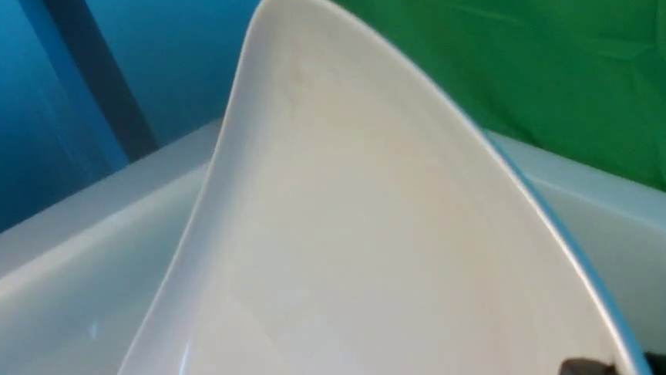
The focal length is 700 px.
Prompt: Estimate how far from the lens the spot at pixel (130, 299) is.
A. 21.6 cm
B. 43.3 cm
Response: B

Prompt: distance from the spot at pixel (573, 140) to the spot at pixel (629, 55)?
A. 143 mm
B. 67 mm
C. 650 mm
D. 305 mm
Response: B

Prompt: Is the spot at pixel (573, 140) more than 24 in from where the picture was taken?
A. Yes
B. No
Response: B

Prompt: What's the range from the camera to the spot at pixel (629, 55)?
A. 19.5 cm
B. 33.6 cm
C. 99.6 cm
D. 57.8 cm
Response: B

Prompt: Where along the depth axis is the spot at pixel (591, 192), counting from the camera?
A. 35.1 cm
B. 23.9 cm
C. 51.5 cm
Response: A

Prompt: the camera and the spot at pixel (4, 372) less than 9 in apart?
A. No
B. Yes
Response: A

